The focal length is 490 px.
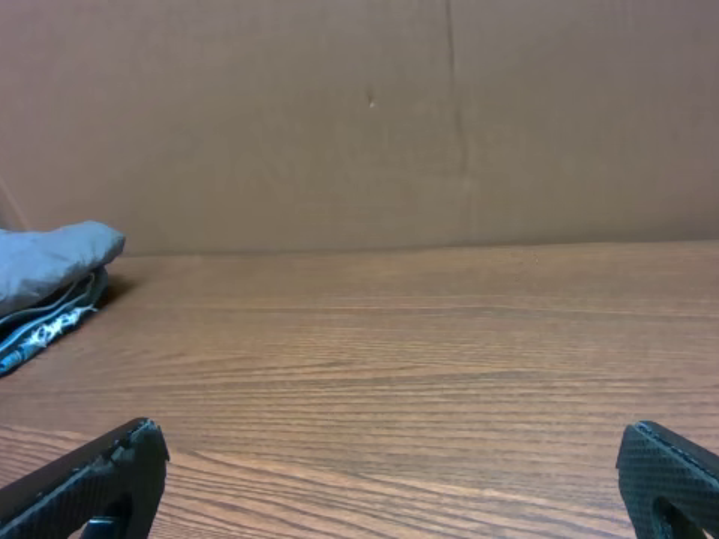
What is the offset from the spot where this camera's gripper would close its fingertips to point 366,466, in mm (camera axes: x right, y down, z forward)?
(-1, 101, 240)

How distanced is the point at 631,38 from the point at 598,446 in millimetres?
395

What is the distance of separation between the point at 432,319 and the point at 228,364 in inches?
8.14

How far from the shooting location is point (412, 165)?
60.0 cm

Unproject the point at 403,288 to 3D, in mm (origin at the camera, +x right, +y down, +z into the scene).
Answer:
(52, 22, 563)

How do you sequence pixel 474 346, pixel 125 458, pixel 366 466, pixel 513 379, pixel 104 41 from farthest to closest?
pixel 104 41
pixel 474 346
pixel 513 379
pixel 366 466
pixel 125 458

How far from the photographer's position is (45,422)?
17.98 inches

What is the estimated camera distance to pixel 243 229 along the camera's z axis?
742mm

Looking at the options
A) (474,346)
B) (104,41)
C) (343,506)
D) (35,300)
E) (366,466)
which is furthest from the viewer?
(104,41)

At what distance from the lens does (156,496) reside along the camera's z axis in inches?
3.77

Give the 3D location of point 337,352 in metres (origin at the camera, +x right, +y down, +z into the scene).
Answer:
(-0.020, 0.080, 0.469)

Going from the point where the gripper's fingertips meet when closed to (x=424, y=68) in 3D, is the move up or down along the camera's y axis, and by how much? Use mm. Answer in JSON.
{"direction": "up", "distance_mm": 259}

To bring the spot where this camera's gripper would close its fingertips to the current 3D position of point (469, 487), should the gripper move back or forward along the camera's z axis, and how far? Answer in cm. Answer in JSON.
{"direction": "forward", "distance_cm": 20.7}

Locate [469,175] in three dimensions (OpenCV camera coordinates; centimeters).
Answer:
(13.5, -11.4, 58.5)

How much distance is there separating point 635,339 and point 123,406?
0.458 metres

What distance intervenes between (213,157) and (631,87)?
528 millimetres

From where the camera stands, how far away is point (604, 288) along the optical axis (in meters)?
0.480

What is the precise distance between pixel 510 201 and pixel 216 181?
16.17 inches

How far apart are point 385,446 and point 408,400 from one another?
50 millimetres

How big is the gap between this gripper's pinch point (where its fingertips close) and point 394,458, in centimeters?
26.0

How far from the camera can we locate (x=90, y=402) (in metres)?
0.475

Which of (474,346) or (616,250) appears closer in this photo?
(474,346)

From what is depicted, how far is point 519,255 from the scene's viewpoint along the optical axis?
1.917ft

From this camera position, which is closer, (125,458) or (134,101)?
(125,458)

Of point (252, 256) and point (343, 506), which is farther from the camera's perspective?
point (252, 256)

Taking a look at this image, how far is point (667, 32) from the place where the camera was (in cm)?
44.9

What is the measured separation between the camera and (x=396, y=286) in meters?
0.571
